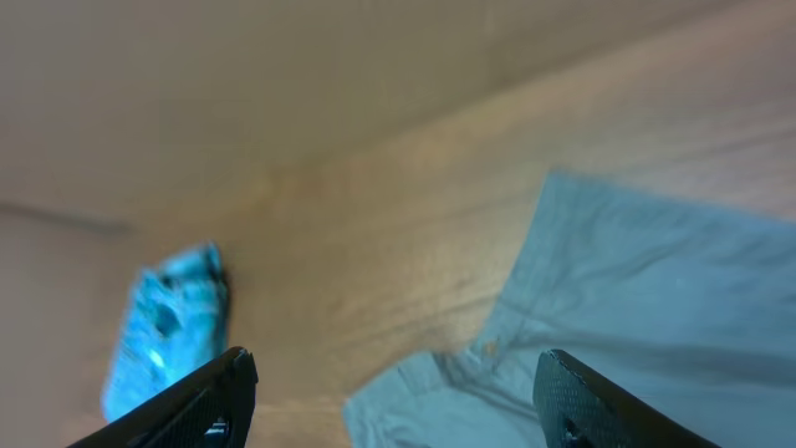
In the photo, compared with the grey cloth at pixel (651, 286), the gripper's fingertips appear lower.
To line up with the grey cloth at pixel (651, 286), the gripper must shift right.
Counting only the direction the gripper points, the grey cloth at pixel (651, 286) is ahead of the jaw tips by 25.7 cm.
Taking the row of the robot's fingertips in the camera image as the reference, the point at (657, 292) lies above it.
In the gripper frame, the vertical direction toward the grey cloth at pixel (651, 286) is down.
